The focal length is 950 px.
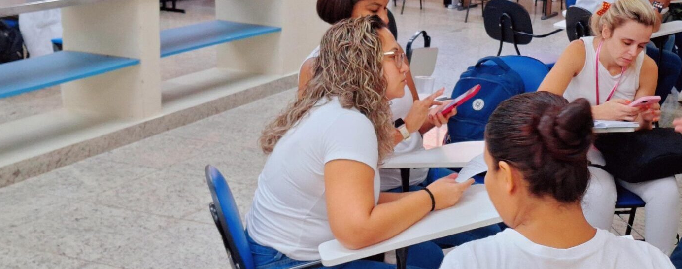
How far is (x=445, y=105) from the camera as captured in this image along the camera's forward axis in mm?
2860

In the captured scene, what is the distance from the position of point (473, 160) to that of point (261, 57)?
3.67 metres

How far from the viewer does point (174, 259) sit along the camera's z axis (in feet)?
11.2

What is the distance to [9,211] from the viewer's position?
3.87 metres

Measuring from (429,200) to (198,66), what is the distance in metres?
4.92

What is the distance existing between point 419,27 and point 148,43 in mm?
4387

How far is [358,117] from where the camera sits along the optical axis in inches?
80.1

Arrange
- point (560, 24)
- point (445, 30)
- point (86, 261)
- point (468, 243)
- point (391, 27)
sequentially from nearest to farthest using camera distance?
point (468, 243)
point (86, 261)
point (391, 27)
point (560, 24)
point (445, 30)

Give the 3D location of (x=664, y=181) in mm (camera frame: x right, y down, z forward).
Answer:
(979, 143, 2816)

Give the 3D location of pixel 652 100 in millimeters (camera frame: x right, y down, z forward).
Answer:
(930, -101, 2774)

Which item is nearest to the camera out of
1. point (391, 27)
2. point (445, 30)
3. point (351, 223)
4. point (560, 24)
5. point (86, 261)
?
point (351, 223)

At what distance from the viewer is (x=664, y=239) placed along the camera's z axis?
284cm

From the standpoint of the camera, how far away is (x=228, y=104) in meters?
5.54

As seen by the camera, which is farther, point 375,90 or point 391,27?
point 391,27

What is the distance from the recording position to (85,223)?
12.3 ft

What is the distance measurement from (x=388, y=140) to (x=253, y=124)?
10.2 feet

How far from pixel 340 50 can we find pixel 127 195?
2147mm

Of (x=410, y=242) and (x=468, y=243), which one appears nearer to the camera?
(x=468, y=243)

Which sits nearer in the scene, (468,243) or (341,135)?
(468,243)

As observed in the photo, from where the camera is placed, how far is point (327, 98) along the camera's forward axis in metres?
2.13

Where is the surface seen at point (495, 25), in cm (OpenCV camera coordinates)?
(98, -69, 593)

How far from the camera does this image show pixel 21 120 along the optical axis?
4.83 metres

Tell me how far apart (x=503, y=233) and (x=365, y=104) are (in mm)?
760
